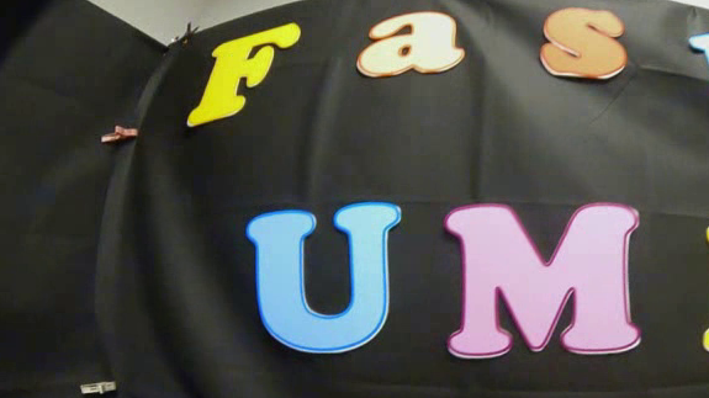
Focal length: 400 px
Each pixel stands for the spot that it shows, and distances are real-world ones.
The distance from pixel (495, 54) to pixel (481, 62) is 39 mm.
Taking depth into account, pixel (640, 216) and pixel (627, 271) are 131 mm apart.
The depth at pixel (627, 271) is 591 mm.
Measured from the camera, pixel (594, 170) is 676 mm away.
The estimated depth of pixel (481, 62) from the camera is 826 mm.
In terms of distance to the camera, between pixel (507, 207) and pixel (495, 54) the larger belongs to pixel (495, 54).
